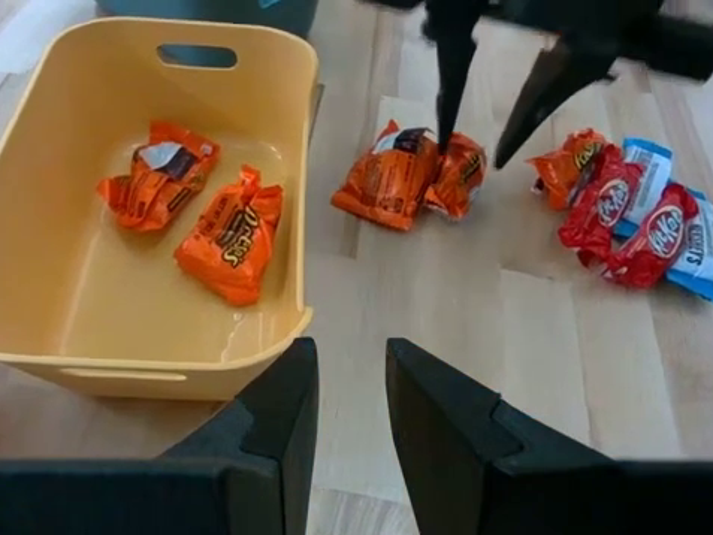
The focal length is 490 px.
For an observer opposite the camera and looking at it, does the red candy at 639,263 appear to the right of the orange packet at 223,254?
Answer:
no
Suppose the red candy at 639,263 gets towed away from the orange packet at 223,254. Which side of the red candy at 639,263 is at the front, left or right?
Answer:
right
